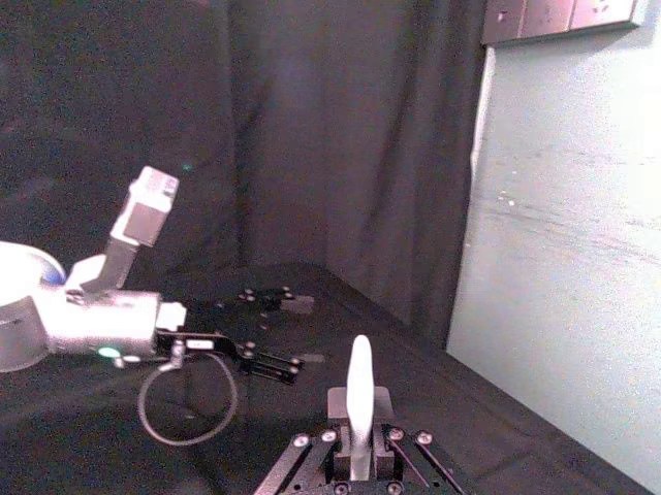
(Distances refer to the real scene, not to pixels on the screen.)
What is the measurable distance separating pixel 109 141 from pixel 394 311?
68.8cm

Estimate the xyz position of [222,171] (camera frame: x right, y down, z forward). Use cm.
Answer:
(-20.4, -14.6, 77.1)

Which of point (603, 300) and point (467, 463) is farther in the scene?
point (603, 300)

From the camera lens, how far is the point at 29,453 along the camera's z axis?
14.69 inches

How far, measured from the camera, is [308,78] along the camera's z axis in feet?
2.518

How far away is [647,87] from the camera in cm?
59.9

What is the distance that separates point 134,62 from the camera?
658 millimetres

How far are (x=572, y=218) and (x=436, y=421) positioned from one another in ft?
1.547

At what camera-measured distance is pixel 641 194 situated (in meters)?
0.619

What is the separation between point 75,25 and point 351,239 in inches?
24.43

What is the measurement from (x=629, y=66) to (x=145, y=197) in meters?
0.715

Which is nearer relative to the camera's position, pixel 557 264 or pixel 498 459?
pixel 498 459

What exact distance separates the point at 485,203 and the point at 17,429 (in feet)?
2.755

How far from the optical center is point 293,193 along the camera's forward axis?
2.777 ft

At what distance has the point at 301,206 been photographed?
863 mm

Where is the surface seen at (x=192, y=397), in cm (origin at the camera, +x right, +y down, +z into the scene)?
(-15.5, 16.9, 45.8)

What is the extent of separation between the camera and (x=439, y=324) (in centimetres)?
94.9

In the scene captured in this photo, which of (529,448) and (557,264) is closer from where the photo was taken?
(529,448)

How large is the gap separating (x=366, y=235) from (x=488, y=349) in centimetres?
36.8

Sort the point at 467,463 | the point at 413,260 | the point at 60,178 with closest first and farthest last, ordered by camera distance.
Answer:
the point at 467,463
the point at 60,178
the point at 413,260

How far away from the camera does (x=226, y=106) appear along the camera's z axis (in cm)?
73.4

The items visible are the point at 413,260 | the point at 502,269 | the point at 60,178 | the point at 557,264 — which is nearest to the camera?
the point at 60,178

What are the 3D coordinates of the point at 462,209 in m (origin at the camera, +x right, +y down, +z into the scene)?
(0.284, -0.083, 0.873)
